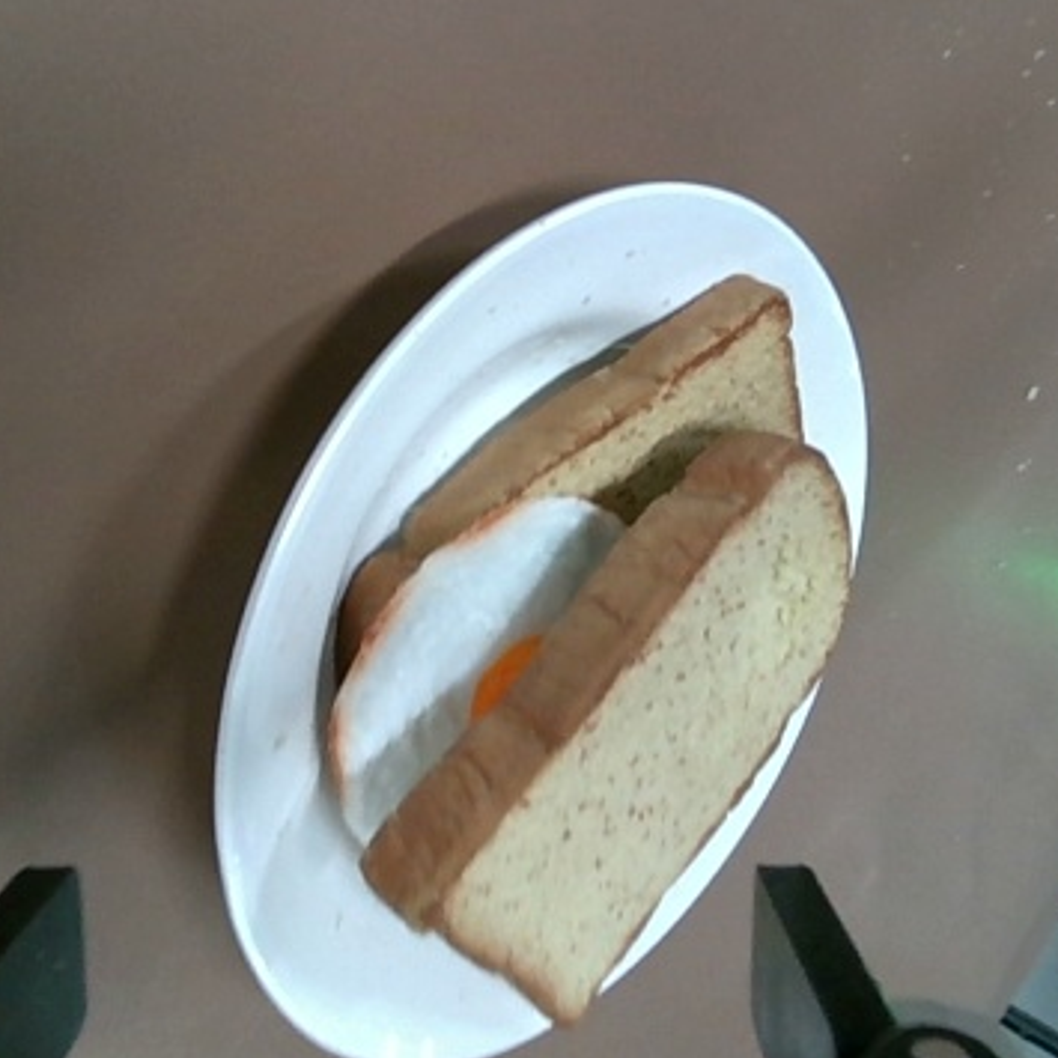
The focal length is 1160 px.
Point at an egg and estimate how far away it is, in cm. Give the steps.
Pixel: (454, 639)
Endpoints: (337, 793), (559, 498)
Size in pixels = sqrt((559 - 337)^2 + (793 - 498)^2) = 369 px
Real size ≈ 8.1 cm
Depth = focal length * real size / size in pixels = 1160 * 8.1 / 369 = 25.5 cm
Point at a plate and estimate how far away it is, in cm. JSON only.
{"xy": [379, 993], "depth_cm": 26.9}
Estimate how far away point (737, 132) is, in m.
0.32
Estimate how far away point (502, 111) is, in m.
0.26
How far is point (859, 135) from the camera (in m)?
0.36
